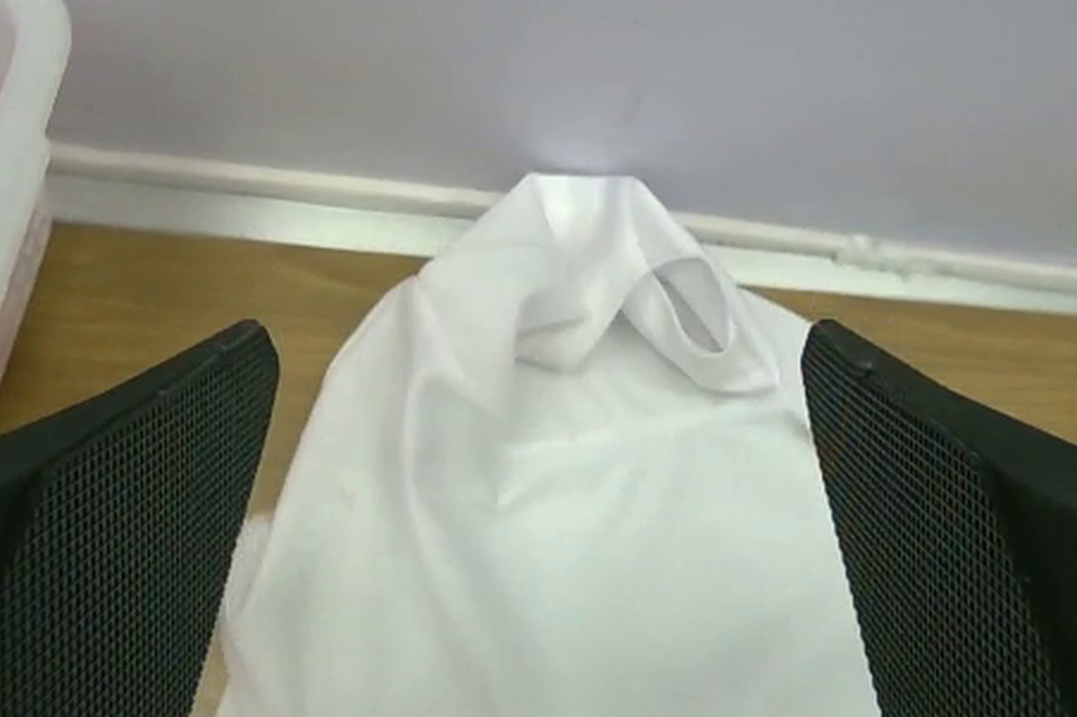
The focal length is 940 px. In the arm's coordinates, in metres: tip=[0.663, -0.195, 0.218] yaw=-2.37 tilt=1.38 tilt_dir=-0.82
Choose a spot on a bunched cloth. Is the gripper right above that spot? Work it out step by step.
Bunched cloth: pixel (568, 477)
Going straight down, the gripper lands at: (482, 545)
Gap right in the picture: about 0.028 m
Gap up in the picture: about 0.023 m
Picture right, in the arm's axes = (cos(yaw), sin(yaw)) = (cos(-2.37), sin(-2.37)) = (-0.717, -0.697)
Picture up, in the arm's axes = (-sin(yaw), cos(yaw)) = (0.697, -0.717)
Move = gap right * picture right + gap up * picture up = 0.028 * (-0.717, -0.697) + 0.023 * (0.697, -0.717) = (-0.004, -0.036) m
Goal = tip + move = (0.663, -0.195) + (-0.004, -0.036) = (0.659, -0.231) m
Distance to move = sqrt((-0.004)^2 + (-0.036)^2) = 0.036 m
Lined up (within 0.02 m)? 0.036 >= 0.02, so no
